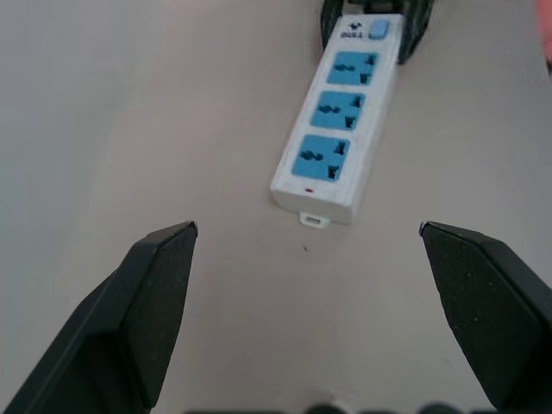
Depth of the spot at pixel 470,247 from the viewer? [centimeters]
8 centimeters

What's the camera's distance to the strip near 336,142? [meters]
0.23 meters

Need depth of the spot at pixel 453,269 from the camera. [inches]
3 inches

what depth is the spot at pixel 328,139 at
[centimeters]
23 centimeters

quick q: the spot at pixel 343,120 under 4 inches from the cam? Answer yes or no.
no

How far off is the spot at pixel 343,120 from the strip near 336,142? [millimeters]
19 millimeters

